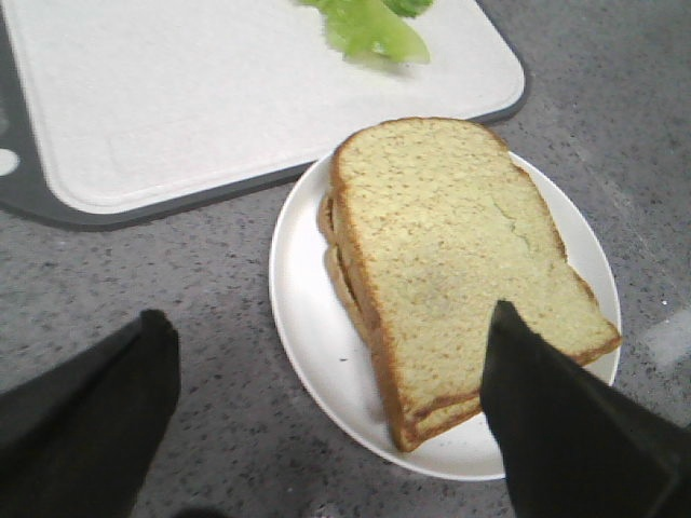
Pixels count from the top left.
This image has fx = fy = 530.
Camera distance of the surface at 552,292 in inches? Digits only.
9.7
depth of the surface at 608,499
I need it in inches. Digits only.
2.9
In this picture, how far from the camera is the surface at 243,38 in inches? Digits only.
12.7
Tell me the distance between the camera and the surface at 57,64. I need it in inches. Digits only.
11.2
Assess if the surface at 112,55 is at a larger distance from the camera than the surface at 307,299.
yes
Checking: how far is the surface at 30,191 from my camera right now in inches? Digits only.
9.8
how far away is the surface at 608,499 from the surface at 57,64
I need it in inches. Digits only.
12.2
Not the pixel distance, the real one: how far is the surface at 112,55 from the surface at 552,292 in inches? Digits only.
10.3
